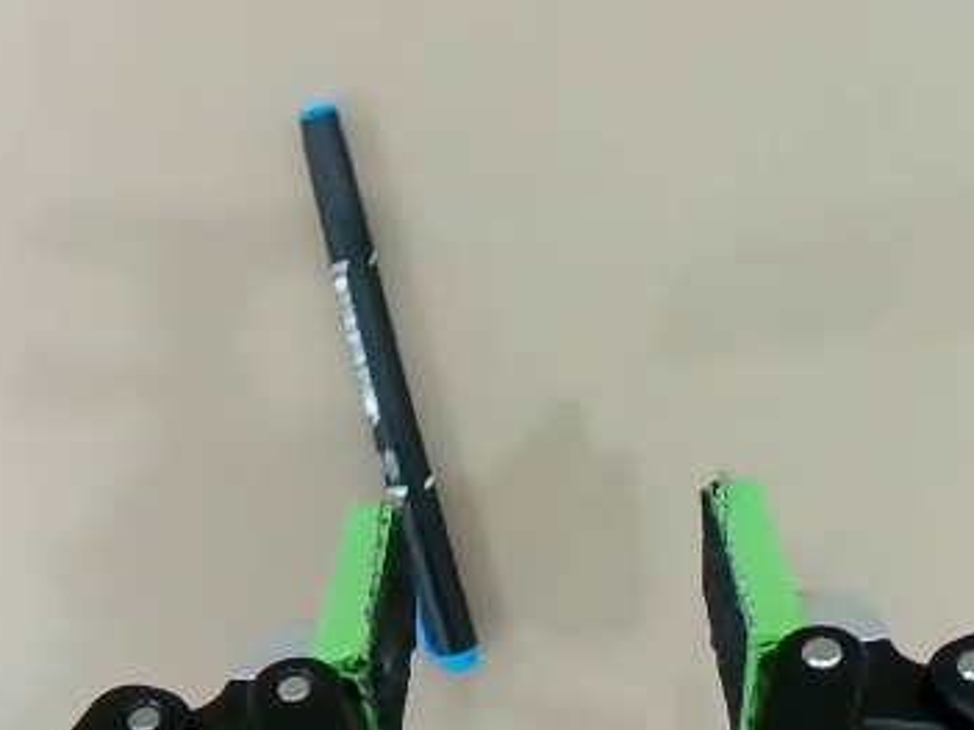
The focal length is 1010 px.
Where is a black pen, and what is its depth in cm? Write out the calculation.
Location: (448, 631)
Endpoints: (311, 109), (458, 671)
Span in the image = sqrt((458 - 311)^2 + (671 - 109)^2) = 581 px
True span ≈ 13.5 cm
Depth = focal length * true span / span in the image = 1010 * 13.5 / 581 = 23.5 cm
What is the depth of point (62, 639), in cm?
23.0
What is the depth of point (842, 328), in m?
0.232
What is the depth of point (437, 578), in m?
0.225
